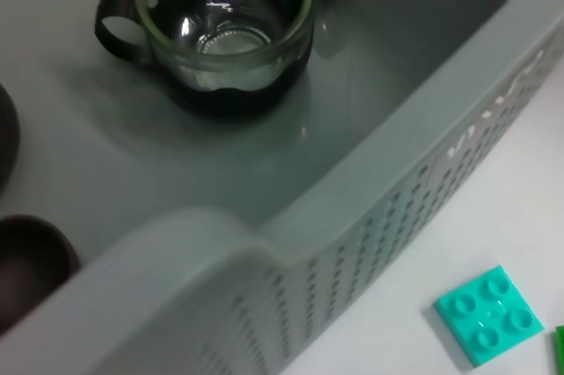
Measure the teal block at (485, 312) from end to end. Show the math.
Physical size ≈ 3.0 cm
Edges: (468, 282), (508, 349)
Apparent size = √((508 − 468)² + (349 − 282)²) = 78 px
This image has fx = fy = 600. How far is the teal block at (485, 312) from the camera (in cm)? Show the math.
Depth = focal length × physical size / apparent size = 600 × 3.0 / 78 = 23.1 cm
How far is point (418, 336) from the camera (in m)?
0.253
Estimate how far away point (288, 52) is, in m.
0.264
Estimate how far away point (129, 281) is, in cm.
6.4
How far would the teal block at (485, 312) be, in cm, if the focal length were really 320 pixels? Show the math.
Depth = focal length × physical size / apparent size = 320 × 3.0 / 78 = 12.3 cm
